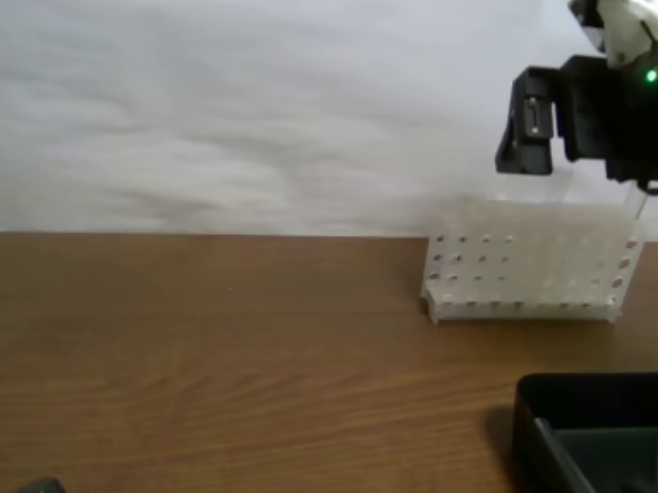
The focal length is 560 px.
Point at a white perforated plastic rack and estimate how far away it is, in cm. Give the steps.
Pixel: (528, 259)
Opposite edges: (429, 255), (640, 255)
Size in pixels = 640 − 429 = 211 px
Actual size ≈ 18.6 cm
Depth = focal length × actual size / size in pixels = 560 × 18.6 / 211 = 49.4 cm
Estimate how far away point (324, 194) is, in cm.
61.9
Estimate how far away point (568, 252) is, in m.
0.48
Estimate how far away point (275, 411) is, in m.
0.38
